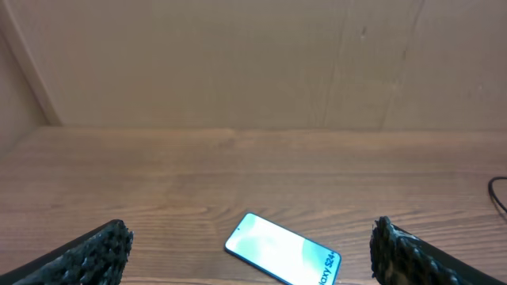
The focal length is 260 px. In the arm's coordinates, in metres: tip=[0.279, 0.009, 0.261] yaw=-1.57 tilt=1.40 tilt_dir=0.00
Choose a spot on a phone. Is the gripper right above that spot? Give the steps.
Phone: at (283, 249)
Where the gripper would land: below the picture
Gap right in the picture ≈ 0.047 m
Gap up in the picture ≈ 0.153 m
Picture right, in the arm's axes = (cos(yaw), sin(yaw)) = (cos(-1.57), sin(-1.57)) = (0.001, -1.000)
Picture up, in the arm's axes = (-sin(yaw), cos(yaw)) = (1.000, 0.001)
Move = gap right * picture right + gap up * picture up = 0.047 * (0.001, -1.000) + 0.153 * (1.000, 0.001) = (0.153, -0.047) m
Target = tip + move = (0.279, 0.009) + (0.153, -0.047) = (0.432, -0.038) m
Length of the move = sqrt(0.153^2 + (-0.047)^2) = 0.160 m
Lined up (within 0.02 m)? 0.160 >= 0.02, so no
